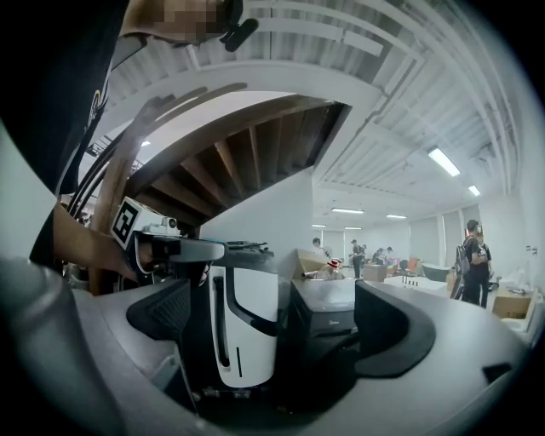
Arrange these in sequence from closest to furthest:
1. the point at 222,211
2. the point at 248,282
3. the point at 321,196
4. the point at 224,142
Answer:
the point at 248,282 → the point at 224,142 → the point at 222,211 → the point at 321,196

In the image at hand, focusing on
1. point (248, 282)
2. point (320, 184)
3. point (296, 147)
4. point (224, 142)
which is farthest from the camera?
point (320, 184)

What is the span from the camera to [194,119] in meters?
0.716

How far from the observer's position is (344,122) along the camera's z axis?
3.482 ft

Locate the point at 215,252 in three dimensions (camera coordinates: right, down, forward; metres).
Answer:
(-0.078, 0.050, 0.169)

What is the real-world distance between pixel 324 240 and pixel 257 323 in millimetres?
5437

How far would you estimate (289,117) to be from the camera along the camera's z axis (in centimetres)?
101.0

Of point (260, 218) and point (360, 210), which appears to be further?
point (360, 210)

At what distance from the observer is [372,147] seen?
1551mm

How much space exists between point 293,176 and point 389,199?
334.6 centimetres

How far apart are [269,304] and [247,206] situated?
152.1 cm

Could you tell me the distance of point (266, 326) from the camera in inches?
21.63

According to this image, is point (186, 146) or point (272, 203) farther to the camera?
point (272, 203)

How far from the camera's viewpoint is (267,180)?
1963mm

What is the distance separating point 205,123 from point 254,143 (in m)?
0.442

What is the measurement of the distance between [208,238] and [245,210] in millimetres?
728

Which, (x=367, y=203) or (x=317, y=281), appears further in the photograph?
(x=367, y=203)

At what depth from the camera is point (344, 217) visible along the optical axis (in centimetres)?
466.7

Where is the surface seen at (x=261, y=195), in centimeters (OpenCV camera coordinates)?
(-15.6, -33.4, 198.6)

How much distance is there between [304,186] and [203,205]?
5.203ft

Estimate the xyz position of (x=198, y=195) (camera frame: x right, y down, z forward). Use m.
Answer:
(-0.867, -0.254, 1.401)

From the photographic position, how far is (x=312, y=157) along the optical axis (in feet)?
6.388

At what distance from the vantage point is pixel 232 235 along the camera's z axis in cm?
189.8
